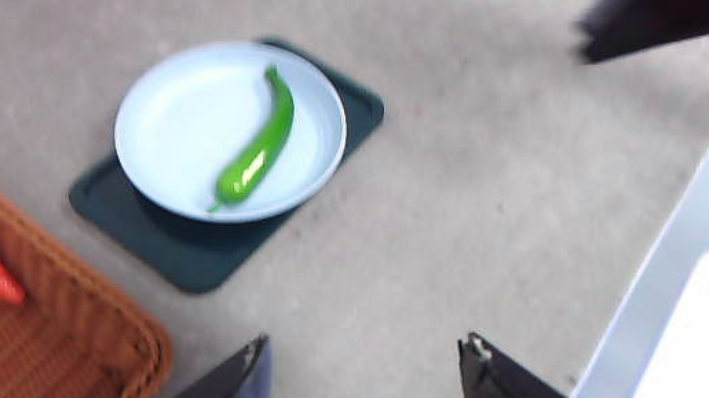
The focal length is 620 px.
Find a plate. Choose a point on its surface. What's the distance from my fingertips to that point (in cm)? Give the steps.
Where the fingertips would meet: at (367, 355), depth ≈ 13.3 cm
Plate: at (187, 117), depth ≈ 59.4 cm
Forward = object depth - fingertip depth = 59.4 - 13.3 = 46.1 cm
Right of the fingertips ≈ -17.1 cm
Down from the fingertips ≈ -13.3 cm
Distance = sqrt(forward^2 + right^2 + down^2) = sqrt(46.1^2 + (-17.1)^2 + (-13.3)^2) = 50.9 cm
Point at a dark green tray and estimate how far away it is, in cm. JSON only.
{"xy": [194, 252], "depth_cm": 51.7}
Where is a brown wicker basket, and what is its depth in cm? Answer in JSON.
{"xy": [25, 386], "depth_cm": 44.2}
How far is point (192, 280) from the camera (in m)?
0.503
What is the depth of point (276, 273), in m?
0.514
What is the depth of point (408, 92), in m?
0.634
